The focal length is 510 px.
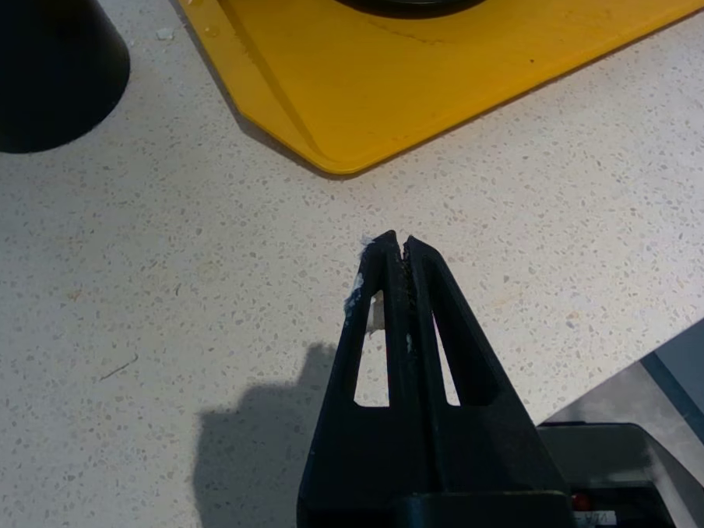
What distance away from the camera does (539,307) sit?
316 mm

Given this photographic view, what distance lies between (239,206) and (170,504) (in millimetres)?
188

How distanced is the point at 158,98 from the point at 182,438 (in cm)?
24.8

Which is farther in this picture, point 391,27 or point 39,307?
point 391,27

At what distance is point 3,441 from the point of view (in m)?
0.295

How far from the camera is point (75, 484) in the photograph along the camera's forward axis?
0.933 feet

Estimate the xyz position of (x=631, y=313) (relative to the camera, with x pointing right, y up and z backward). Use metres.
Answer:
(0.175, -0.031, -0.314)

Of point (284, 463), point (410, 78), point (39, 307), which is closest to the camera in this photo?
point (284, 463)

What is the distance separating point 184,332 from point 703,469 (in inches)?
45.35

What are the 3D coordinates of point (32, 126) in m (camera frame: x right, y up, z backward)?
(-0.221, 0.095, -0.350)

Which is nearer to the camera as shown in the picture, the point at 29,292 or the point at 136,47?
the point at 29,292

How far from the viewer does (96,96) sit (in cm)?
36.3

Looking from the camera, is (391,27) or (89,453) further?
(391,27)

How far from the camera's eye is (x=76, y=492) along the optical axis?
0.283m

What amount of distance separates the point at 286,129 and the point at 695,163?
0.287 meters

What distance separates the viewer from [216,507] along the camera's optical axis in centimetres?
27.8

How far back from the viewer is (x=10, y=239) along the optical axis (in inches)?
13.53

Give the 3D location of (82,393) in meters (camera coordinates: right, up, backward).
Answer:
(-0.163, -0.079, -0.303)

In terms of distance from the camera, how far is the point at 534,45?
0.393 metres

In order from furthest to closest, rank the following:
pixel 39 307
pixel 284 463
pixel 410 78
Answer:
pixel 410 78, pixel 39 307, pixel 284 463

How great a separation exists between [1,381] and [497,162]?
0.352 metres

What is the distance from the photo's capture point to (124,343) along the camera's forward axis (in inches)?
12.37

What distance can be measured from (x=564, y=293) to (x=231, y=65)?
272mm
